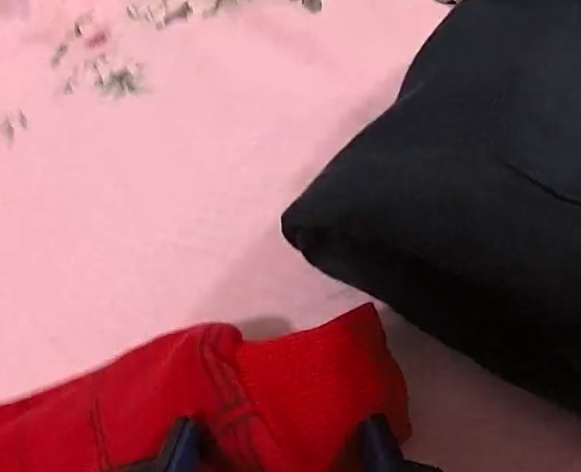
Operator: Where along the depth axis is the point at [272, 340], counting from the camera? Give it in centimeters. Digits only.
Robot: 13.0
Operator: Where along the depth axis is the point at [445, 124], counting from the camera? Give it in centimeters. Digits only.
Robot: 12.4
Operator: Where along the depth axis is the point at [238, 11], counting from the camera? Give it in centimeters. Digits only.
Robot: 32.4
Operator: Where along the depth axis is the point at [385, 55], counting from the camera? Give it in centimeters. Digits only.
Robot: 26.0
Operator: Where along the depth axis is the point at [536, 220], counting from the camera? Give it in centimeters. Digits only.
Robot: 9.6
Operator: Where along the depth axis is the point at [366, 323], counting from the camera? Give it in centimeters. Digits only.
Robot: 13.3
